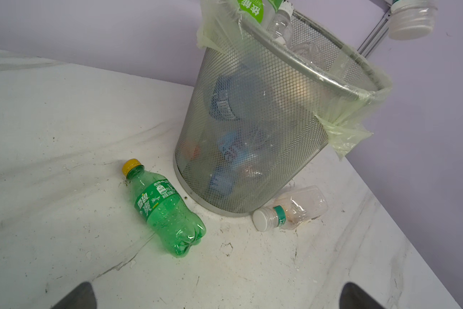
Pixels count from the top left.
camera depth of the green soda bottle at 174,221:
34 cm
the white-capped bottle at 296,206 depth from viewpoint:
47 cm
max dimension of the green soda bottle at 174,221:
16 cm
